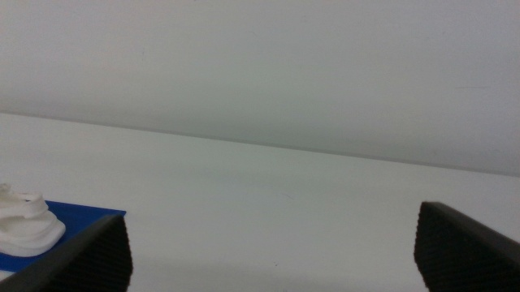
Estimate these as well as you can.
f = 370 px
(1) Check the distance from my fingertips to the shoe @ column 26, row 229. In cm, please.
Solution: Around 31.0 centimeters
